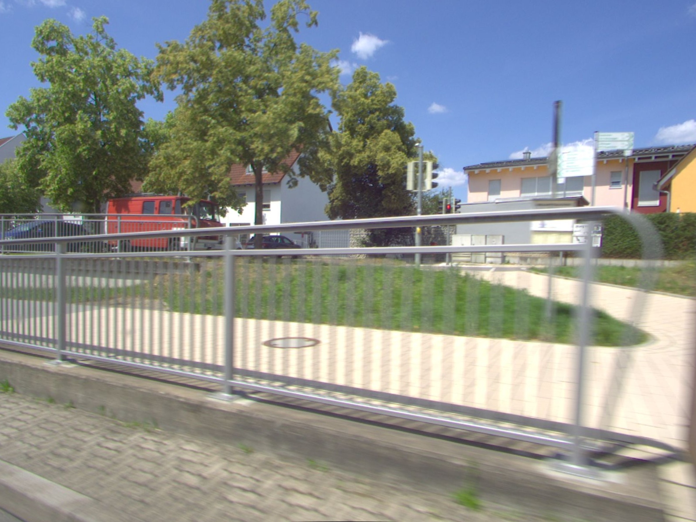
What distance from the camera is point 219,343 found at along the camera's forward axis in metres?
5.60

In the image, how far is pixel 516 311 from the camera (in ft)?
21.3

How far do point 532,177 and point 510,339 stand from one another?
26.8 meters

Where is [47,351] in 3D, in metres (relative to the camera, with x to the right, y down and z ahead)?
(-3.28, 0.95, 4.60)

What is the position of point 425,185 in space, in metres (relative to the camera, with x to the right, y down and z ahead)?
(2.37, -2.23, 13.24)

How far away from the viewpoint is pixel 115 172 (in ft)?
57.0

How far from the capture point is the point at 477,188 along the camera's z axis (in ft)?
104

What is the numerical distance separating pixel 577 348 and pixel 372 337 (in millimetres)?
2560

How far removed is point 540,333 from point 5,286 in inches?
269

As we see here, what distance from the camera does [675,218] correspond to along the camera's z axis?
18453 mm

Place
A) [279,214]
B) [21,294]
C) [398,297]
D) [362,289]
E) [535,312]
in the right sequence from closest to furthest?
[21,294]
[535,312]
[398,297]
[362,289]
[279,214]

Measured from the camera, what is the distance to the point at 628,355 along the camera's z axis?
193 inches

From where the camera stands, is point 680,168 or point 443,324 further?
point 680,168

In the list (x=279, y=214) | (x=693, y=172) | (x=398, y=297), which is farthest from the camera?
(x=279, y=214)

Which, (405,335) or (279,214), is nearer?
(405,335)

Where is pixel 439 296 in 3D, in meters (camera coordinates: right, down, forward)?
(1.67, 0.63, 7.83)

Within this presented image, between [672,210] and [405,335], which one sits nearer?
[405,335]

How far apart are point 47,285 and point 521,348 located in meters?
5.54

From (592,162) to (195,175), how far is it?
1145 cm

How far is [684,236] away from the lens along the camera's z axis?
726 inches

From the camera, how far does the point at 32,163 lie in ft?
59.7

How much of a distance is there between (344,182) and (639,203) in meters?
18.6

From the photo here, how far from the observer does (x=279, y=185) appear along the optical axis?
33.1 meters
